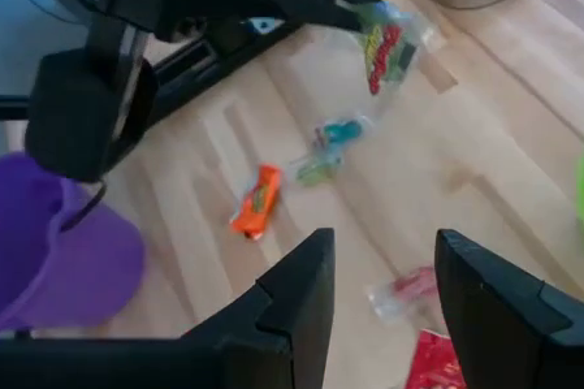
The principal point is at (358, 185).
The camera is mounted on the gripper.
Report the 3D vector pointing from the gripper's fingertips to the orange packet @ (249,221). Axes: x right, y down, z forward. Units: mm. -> (-118, 21, 317)
